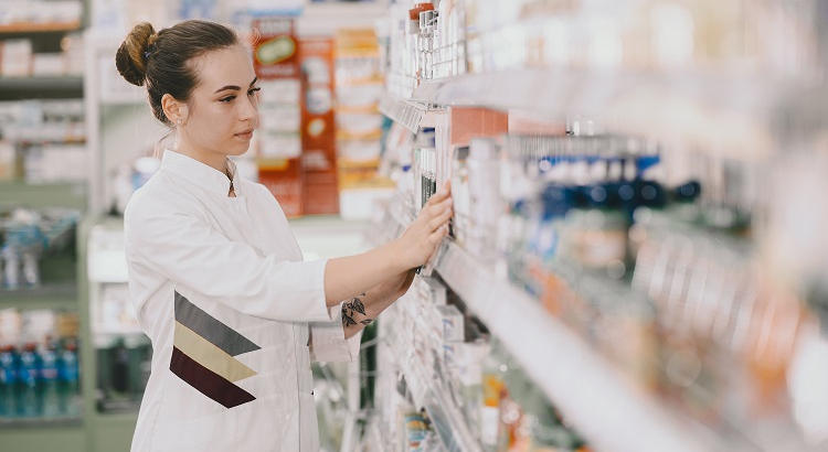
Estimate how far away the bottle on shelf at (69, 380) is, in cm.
544.5
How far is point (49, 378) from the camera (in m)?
5.414
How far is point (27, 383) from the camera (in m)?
5.406
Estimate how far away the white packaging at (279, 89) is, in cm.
507.0
